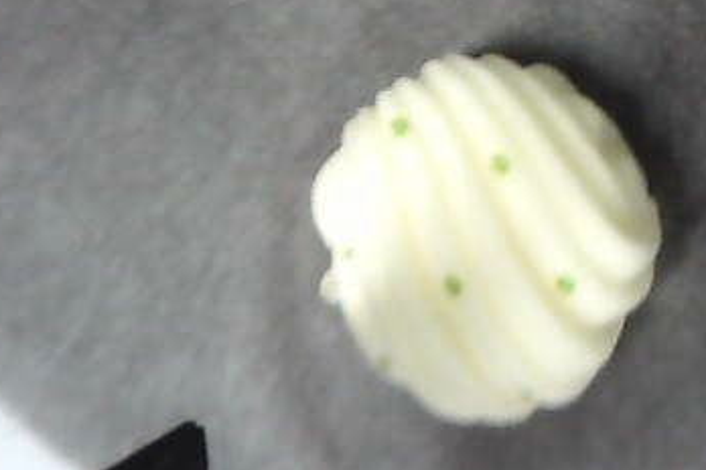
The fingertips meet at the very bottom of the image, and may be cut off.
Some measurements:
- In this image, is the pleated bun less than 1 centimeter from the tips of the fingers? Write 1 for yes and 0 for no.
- 0
